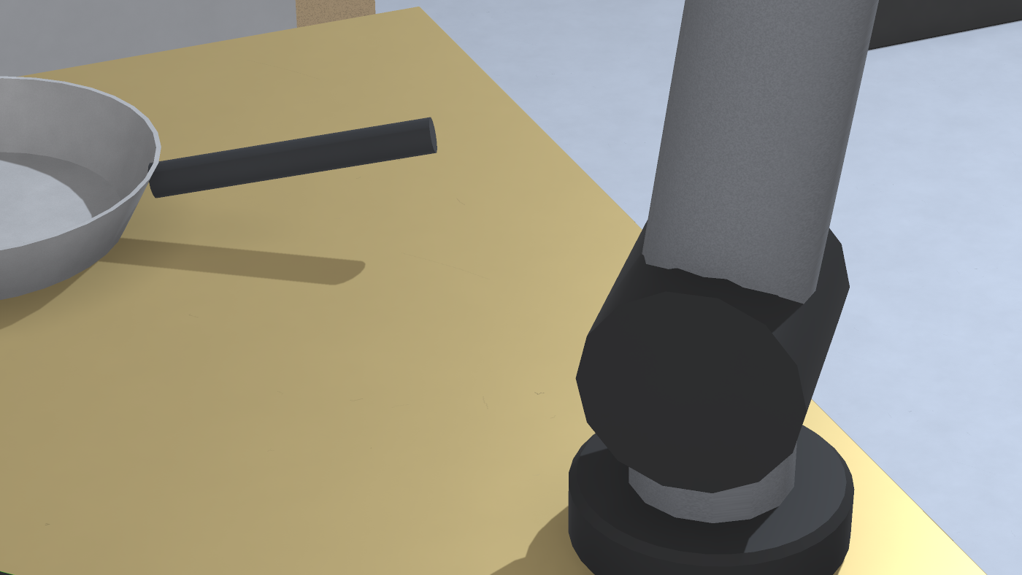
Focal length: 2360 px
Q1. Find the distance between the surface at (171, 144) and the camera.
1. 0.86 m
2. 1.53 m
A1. 2

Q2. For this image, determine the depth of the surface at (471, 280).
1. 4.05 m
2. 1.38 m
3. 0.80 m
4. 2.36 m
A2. 2

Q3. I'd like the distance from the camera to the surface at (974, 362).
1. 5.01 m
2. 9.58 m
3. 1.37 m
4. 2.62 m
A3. 4

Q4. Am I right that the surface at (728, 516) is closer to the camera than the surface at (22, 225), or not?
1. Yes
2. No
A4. 1

